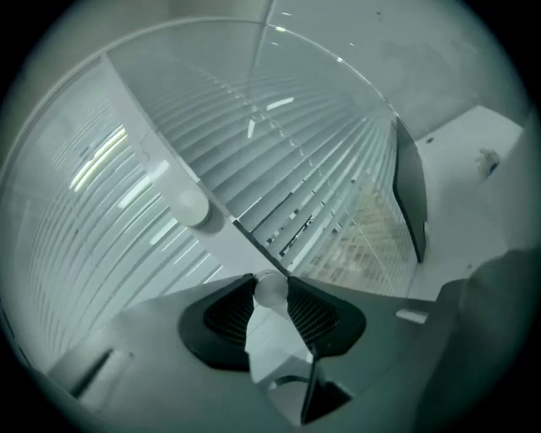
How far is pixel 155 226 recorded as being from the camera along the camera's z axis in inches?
4.45

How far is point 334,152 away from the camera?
20.4 cm

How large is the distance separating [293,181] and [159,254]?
0.187m

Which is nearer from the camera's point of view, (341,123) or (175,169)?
(175,169)

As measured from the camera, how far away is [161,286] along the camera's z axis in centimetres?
10.2

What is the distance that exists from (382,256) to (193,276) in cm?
30.3

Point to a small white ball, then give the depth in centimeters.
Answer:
(270, 288), 10.2 centimeters

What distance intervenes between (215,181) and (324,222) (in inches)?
5.92

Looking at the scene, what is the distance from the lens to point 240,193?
0.145 m

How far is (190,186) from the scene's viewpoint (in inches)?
3.90

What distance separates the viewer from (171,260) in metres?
0.112

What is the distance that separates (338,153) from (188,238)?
0.884 feet

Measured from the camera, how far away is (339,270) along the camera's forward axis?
159 millimetres

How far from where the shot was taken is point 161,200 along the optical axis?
120 millimetres

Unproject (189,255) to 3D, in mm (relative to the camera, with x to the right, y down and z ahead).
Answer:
(-85, 44, 119)

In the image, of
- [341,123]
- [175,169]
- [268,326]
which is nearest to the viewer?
[175,169]

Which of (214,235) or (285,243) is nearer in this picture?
(214,235)

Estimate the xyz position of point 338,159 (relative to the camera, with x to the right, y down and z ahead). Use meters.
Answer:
(0.123, -0.100, 0.204)
